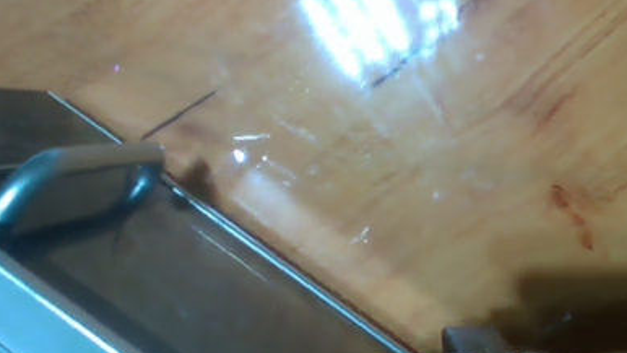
Range to the spot at pixel [103, 100]?
55.0 centimetres
Which one is less deep in the scene, the silver handle or the spot at pixel [98, 59]?
The silver handle
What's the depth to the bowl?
I can't answer that: there isn't a bowl in the photo.
